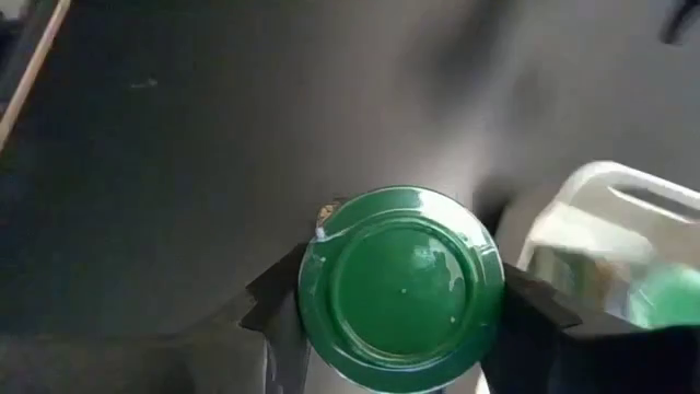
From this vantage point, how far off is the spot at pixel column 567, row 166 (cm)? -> 27.0
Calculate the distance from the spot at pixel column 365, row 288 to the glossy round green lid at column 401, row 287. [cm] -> 0.8
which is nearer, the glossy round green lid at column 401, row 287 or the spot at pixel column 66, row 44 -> glossy round green lid at column 401, row 287
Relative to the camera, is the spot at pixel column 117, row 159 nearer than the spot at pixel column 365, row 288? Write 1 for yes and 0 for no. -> 0
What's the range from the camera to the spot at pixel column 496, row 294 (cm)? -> 7.8
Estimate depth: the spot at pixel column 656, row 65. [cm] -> 28.0
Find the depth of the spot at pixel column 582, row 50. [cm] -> 27.9
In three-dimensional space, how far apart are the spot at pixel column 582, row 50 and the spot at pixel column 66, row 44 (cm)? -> 39.9
